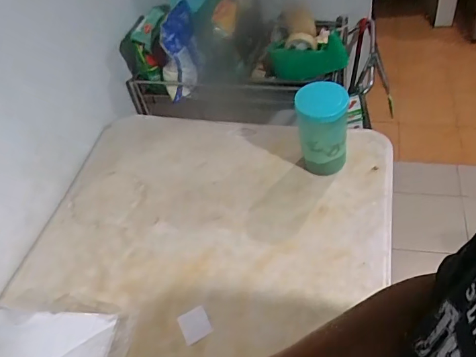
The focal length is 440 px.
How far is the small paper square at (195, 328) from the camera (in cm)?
79.9
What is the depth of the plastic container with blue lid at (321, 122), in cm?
96.3
